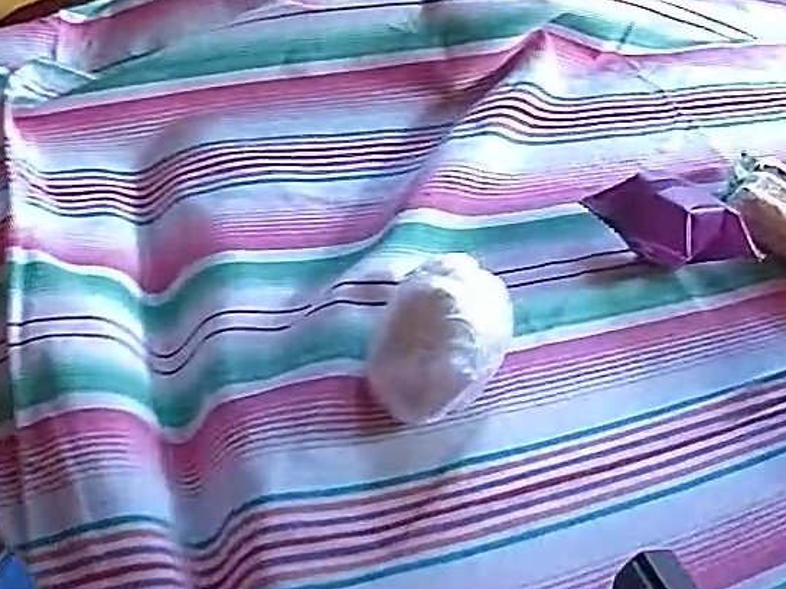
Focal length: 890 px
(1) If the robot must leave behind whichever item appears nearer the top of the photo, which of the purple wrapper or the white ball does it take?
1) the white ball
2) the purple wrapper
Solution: 1) the white ball
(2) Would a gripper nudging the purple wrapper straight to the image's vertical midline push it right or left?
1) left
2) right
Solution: 1) left
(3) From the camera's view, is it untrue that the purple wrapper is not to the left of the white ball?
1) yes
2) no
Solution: 2) no
